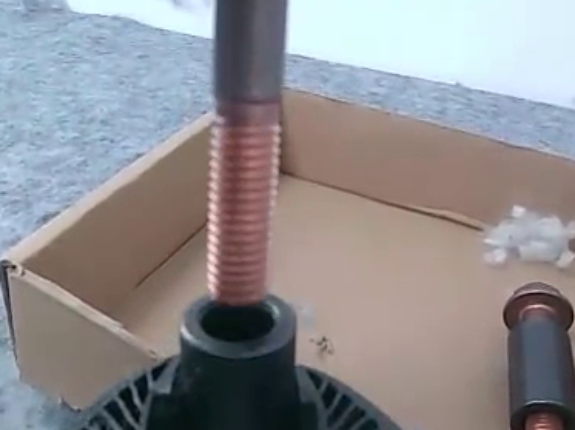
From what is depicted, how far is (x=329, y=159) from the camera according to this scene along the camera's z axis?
0.293 meters

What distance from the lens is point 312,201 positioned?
0.287 m

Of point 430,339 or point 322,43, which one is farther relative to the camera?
point 322,43

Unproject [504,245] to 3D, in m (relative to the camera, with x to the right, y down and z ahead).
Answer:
(0.081, 0.012, 0.260)

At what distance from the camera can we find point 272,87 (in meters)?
0.089

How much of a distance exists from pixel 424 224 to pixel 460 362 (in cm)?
7.8

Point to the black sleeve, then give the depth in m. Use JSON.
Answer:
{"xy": [236, 352], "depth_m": 0.100}

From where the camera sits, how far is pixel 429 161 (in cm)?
27.6

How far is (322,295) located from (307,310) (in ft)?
0.034

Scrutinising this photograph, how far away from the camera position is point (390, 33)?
1.397ft

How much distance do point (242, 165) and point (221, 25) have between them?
1.9 centimetres

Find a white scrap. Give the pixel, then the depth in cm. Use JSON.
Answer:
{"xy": [529, 235], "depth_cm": 25.8}

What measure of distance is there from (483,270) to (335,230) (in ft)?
0.188

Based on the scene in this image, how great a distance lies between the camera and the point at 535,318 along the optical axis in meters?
0.211

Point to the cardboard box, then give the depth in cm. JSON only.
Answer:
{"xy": [67, 325], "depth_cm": 16.4}

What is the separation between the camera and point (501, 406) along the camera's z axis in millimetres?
199

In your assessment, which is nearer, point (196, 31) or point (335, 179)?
point (335, 179)

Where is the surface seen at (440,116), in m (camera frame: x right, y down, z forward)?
(0.083, -0.054, 0.380)

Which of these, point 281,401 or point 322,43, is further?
point 322,43

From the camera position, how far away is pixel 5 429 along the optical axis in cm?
18.4
